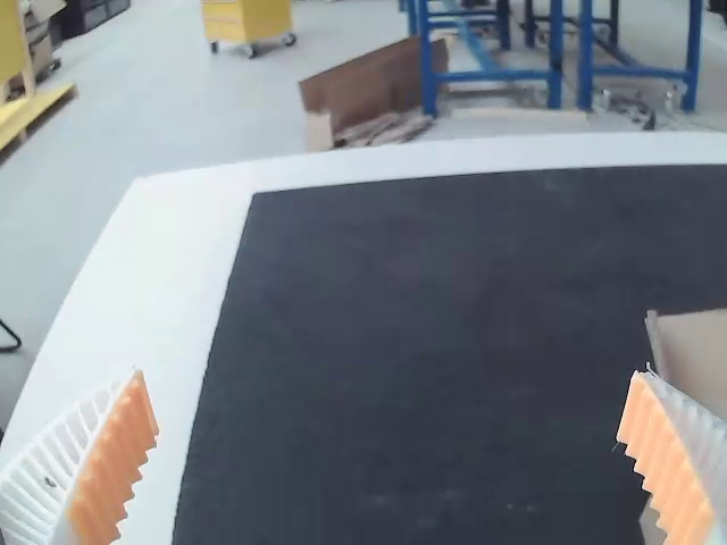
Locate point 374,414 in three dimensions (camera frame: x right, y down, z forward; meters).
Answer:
(-0.016, 0.122, 0.577)

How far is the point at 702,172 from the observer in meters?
0.934

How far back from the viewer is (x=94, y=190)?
2739 millimetres

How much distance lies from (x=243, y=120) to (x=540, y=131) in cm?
157.3

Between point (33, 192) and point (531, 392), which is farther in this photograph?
point (33, 192)

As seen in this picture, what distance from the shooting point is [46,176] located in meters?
2.985

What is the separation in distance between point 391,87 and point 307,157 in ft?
6.986

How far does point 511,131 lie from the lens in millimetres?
2809

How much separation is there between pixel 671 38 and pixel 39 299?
480.1cm

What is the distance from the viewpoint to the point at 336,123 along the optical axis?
9.354ft

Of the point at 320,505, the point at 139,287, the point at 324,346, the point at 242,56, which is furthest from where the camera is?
the point at 242,56

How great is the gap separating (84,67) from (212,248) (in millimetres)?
5432

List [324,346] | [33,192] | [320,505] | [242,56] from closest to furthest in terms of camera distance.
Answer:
[320,505] → [324,346] → [33,192] → [242,56]

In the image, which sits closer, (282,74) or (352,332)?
(352,332)

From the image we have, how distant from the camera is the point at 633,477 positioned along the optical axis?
1.602 ft

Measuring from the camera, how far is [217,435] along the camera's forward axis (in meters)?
0.565

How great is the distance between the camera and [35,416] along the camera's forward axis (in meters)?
0.601

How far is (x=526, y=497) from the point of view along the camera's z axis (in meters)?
0.487

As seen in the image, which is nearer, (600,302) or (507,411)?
(507,411)

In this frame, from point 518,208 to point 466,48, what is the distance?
3.255m

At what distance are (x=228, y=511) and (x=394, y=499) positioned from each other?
0.144 metres

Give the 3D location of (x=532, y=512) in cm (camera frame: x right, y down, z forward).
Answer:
(11.5, 18.8, 47.4)

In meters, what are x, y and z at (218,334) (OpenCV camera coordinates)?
(-0.196, 0.057, 0.686)
